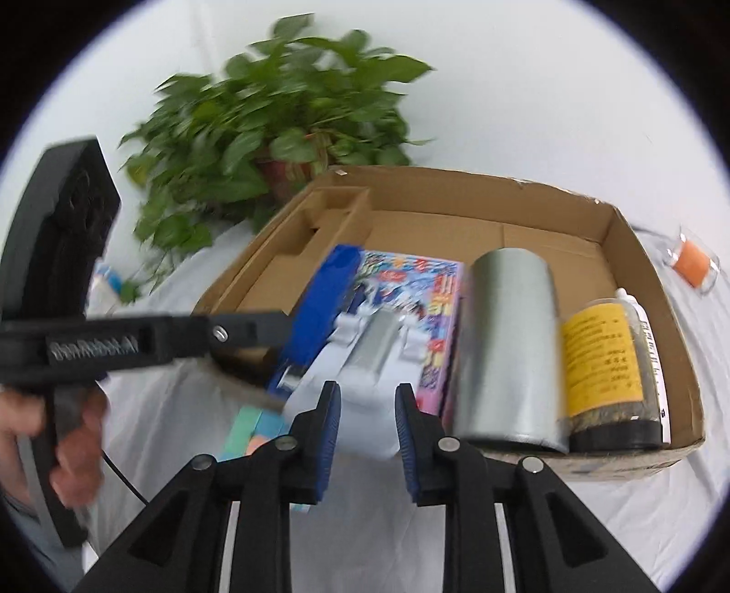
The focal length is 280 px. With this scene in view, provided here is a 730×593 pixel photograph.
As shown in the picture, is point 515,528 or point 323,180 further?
point 323,180

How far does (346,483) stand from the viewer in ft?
0.514

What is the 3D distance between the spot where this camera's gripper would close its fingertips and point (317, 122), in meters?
0.410

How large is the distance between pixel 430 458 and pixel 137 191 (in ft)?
2.440

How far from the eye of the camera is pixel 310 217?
1.020 ft

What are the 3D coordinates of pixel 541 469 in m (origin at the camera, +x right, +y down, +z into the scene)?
(0.053, 0.048, 0.061)

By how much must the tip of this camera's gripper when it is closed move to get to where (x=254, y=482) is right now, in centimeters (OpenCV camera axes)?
(-2.9, 0.9, -7.0)

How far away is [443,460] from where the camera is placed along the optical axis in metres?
0.071

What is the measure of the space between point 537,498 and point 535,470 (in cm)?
1.1

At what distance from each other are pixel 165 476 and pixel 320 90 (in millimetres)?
523

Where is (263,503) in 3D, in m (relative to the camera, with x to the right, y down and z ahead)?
(-0.024, 0.047, 0.052)

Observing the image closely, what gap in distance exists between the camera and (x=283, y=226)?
0.894 ft

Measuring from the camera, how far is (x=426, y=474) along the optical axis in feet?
0.230

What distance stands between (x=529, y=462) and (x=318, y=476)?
0.204ft

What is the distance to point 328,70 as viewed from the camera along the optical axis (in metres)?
0.315

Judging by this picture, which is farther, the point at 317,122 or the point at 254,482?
the point at 317,122

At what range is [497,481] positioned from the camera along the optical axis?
0.063 m

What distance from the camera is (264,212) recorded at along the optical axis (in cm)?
44.7

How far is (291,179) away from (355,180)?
0.111 meters

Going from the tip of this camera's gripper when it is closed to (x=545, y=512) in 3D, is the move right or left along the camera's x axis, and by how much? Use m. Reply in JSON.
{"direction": "right", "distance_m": 0.045}

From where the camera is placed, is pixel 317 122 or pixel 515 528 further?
pixel 317 122

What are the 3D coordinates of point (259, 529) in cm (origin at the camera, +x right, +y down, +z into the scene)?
(-2.3, 4.9, 4.4)

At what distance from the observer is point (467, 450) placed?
72 millimetres

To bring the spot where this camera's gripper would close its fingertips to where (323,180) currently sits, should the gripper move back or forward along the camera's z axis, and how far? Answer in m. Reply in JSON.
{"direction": "forward", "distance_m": 0.226}

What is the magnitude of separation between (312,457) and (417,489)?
32 mm
